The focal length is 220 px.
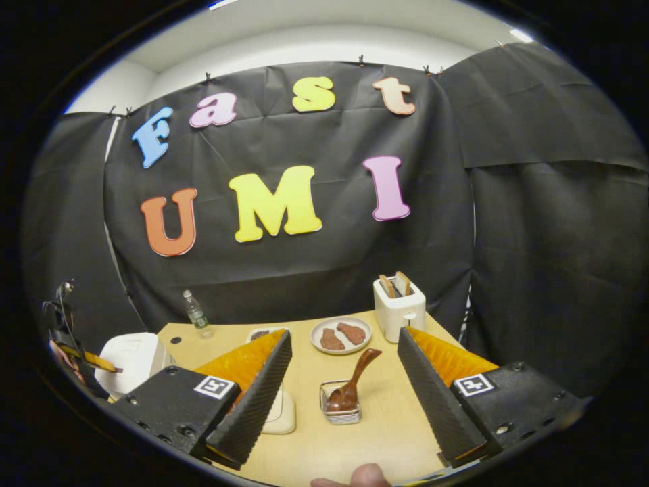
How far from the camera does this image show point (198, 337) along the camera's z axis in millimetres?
697

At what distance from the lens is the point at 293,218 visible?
869 mm

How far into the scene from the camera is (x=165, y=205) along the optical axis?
2.509 feet

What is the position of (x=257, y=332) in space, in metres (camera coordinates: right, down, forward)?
(-0.255, 0.370, 0.721)

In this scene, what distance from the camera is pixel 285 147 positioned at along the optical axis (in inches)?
33.31

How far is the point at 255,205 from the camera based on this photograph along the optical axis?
2.786 feet

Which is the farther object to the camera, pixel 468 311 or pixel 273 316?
pixel 468 311

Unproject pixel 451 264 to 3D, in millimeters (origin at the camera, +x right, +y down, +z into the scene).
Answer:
(626, 114, 949)

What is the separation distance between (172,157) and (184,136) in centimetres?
12.9

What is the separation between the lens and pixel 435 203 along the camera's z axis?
91.5 cm

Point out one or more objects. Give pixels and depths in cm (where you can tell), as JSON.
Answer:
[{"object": "wooden spoon", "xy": [356, 380], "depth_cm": 34.6}, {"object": "white toaster", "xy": [399, 308], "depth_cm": 54.5}, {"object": "wire chopstick holder", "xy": [340, 416]}]

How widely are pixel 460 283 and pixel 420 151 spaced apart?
0.79 metres

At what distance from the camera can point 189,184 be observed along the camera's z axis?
78.6 cm

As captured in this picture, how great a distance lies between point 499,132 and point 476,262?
0.75 metres

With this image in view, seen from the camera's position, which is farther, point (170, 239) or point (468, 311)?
point (468, 311)

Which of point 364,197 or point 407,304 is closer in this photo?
point 407,304

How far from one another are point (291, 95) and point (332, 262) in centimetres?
92.9

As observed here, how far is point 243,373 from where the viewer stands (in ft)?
0.28
